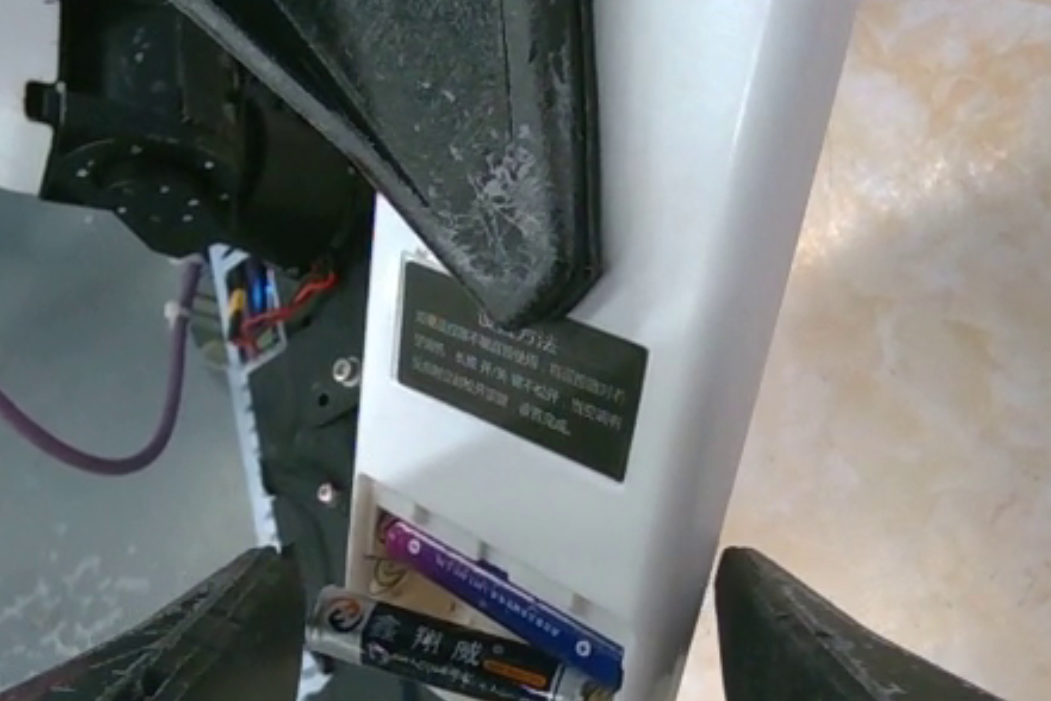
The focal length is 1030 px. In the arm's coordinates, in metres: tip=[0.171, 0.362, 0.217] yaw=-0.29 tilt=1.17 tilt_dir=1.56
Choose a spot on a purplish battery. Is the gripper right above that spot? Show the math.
Purplish battery: pixel (501, 599)
Spot straight below the gripper: (502, 571)
Error right in the picture ≈ 0.004 m
Error up in the picture ≈ -0.004 m
Picture right, in the arm's axes = (cos(yaw), sin(yaw)) = (cos(-0.29), sin(-0.29)) = (0.958, -0.286)
Picture up, in the arm's axes = (-sin(yaw), cos(yaw)) = (0.286, 0.958)
Move = error right × picture right + error up × picture up = 0.004 × (0.958, -0.286) + (-0.004) × (0.286, 0.958) = (0.003, -0.005) m
Goal = tip + move = (0.171, 0.362) + (0.003, -0.005) = (0.174, 0.357) m
Length of the move = √(0.003² + (-0.005)²) = 0.006 m
Lined up (within 0.02 m)? 0.006 < 0.02, so yes
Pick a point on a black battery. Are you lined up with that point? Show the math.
Black battery: pixel (461, 664)
Spot straight below the gripper: (502, 571)
Error right in the picture ≈ -0.003 m
Error up in the picture ≈ -0.012 m
Picture right, in the arm's axes = (cos(yaw), sin(yaw)) = (cos(-0.29), sin(-0.29)) = (0.958, -0.286)
Picture up, in the arm's axes = (-sin(yaw), cos(yaw)) = (0.286, 0.958)
Move = error right × picture right + error up × picture up = -0.003 × (0.958, -0.286) + (-0.012) × (0.286, 0.958) = (-0.006, -0.011) m
Goal = tip + move = (0.171, 0.362) + (-0.006, -0.011) = (0.165, 0.351) m
Length of the move = √((-0.006)² + (-0.011)²) = 0.013 m
Lined up (within 0.02 m)? 0.013 < 0.02, so yes
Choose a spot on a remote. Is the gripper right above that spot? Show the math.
Remote: pixel (687, 208)
Spot straight below the gripper: (502, 571)
Error right in the picture ≈ 0.046 m
Error up in the picture ≈ 0.032 m
Picture right, in the arm's axes = (cos(yaw), sin(yaw)) = (cos(-0.29), sin(-0.29)) = (0.958, -0.286)
Picture up, in the arm's axes = (-sin(yaw), cos(yaw)) = (0.286, 0.958)
Move = error right × picture right + error up × picture up = 0.046 × (0.958, -0.286) + 0.032 × (0.286, 0.958) = (0.053, 0.018) m
Goal = tip + move = (0.171, 0.362) + (0.053, 0.018) = (0.224, 0.380) m
Length of the move = √(0.053² + 0.018²) = 0.056 m
Lined up (within 0.02 m)? 0.056 ≥ 0.02, so no
